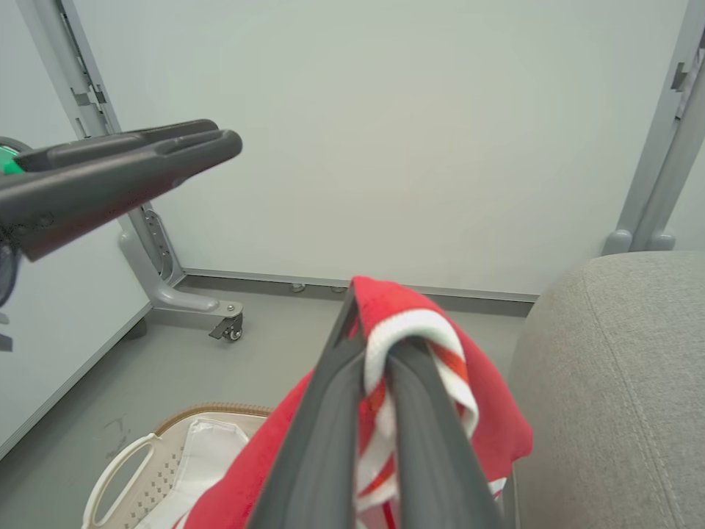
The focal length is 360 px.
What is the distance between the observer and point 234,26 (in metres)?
0.574

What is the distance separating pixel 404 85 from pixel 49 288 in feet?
2.182

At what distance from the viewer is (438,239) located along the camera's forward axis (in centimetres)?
70.0

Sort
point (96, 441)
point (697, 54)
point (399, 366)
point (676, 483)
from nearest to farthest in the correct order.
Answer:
point (399, 366), point (676, 483), point (697, 54), point (96, 441)

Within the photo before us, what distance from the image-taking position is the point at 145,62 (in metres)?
0.642

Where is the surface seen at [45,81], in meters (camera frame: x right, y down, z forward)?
(-0.480, -0.287, 0.553)

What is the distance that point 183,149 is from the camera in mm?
141

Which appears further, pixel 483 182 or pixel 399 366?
pixel 483 182

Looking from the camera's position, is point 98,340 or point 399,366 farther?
point 98,340

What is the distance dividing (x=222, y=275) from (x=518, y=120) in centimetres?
72.0

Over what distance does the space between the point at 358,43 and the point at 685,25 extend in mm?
445

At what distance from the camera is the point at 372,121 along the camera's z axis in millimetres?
607

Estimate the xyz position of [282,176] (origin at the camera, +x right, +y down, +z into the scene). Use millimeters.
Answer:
(-136, -171, 707)

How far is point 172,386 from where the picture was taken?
0.710 meters

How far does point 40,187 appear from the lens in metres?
0.112

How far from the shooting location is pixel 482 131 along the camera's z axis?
573 millimetres

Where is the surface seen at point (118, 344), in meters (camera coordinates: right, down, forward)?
(-0.533, 0.184, 0.827)

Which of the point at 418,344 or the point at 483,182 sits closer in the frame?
the point at 418,344

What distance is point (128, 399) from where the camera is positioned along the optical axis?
69.5 cm

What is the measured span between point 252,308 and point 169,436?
431mm

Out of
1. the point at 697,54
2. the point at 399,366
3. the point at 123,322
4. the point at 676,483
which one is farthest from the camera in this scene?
the point at 123,322

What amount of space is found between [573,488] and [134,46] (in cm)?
86.3

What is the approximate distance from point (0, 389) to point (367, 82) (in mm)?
732
